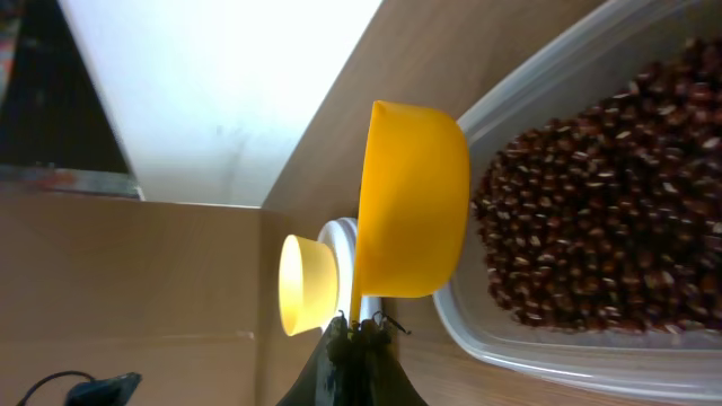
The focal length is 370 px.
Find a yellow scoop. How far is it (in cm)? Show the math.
Position in the image: (414, 182)
Endpoints: (360, 209), (467, 220)
Size in pixels = sqrt((467 - 360)**2 + (220 - 209)**2) = 108 px
True size ~ 3.1 cm
Distance = focal length * true size / size in pixels = 370 * 3.1 / 108 = 10.6 cm
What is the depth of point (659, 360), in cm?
10.9
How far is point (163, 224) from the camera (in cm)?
112.7
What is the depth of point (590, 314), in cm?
14.4
